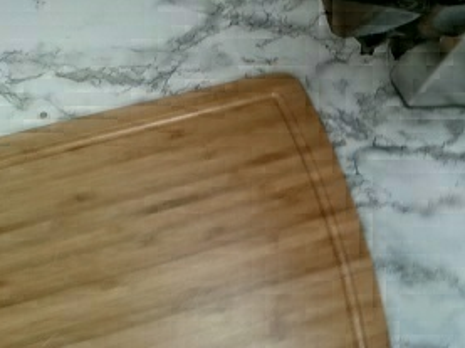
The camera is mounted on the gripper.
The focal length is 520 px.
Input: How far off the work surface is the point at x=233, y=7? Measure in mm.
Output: 0 millimeters.
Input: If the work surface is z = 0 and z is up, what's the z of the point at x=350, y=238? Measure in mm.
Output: 17 millimeters.
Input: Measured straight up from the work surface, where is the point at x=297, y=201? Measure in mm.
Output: 18 millimeters.
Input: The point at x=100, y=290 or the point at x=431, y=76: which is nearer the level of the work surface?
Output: The point at x=100, y=290.
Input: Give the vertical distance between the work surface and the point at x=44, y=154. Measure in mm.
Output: 16 millimeters.
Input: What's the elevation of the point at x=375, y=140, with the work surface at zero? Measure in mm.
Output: 0 millimeters.
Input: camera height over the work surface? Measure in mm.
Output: 408 millimeters.
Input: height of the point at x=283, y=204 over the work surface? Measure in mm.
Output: 18 millimeters.
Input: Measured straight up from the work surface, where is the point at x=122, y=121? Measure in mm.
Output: 18 millimeters.
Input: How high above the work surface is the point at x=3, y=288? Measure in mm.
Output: 16 millimeters.
